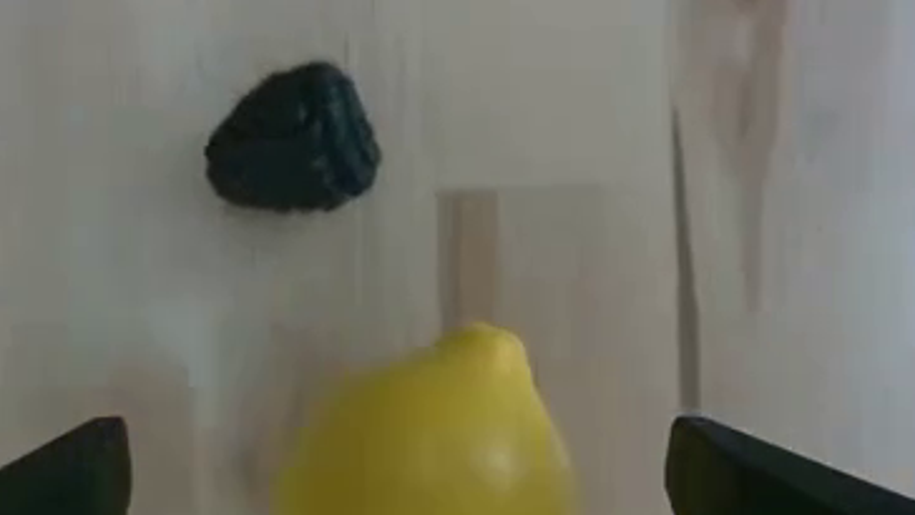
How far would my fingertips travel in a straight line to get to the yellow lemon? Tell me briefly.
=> approx 0.004 m
